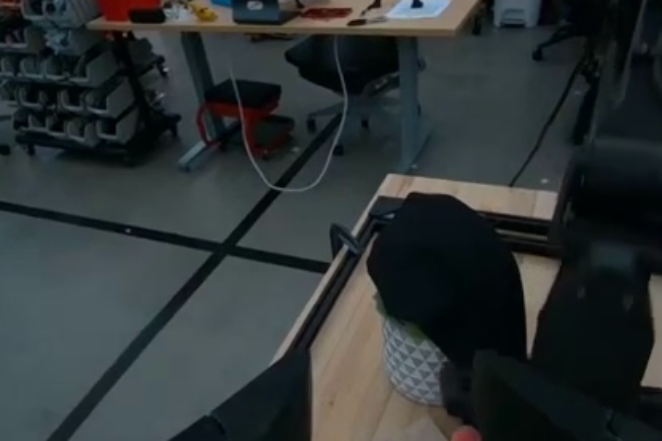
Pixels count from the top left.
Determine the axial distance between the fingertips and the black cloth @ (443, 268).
approx. 411 mm
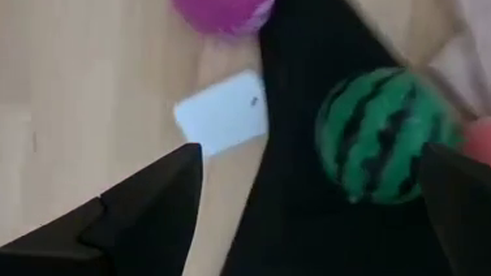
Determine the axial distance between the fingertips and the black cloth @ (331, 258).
approx. 88 mm
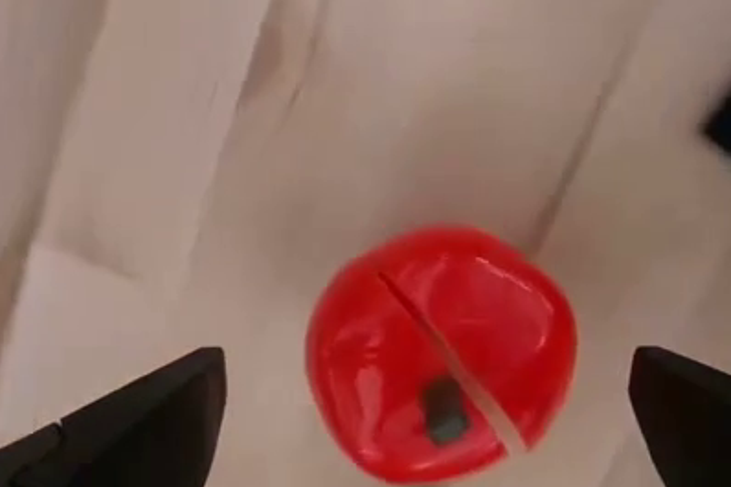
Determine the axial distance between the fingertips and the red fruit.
approx. 16 mm
